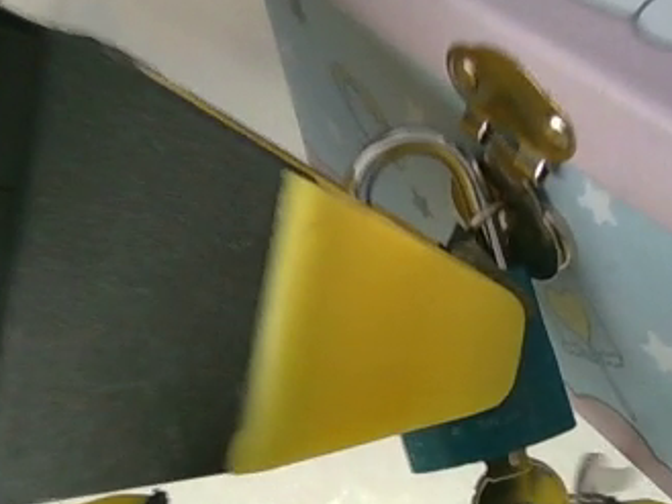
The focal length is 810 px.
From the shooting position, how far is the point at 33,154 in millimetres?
97

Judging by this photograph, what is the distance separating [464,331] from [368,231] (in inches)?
0.82

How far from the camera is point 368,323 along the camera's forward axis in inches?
3.76

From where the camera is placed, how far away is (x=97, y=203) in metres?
0.10

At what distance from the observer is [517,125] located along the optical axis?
0.11 m

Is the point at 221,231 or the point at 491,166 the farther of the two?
the point at 491,166

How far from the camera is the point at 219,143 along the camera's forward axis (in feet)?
0.31

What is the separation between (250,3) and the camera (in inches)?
13.26

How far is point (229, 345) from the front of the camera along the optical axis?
93 millimetres

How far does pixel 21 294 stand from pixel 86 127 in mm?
21

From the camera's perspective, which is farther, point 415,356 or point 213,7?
point 213,7

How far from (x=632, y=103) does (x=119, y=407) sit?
69mm

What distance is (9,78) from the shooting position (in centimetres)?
10.0

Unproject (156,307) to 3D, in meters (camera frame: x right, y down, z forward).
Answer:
(-0.021, 0.006, 0.094)

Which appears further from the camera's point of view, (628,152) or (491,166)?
(491,166)

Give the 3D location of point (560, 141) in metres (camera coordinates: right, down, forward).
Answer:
(0.029, -0.014, 0.102)

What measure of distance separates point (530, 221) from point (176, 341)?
52 millimetres

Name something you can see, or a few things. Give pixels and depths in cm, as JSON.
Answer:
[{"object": "small padlock", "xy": [497, 429], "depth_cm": 11.2}, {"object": "key", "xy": [515, 500], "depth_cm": 11.5}]
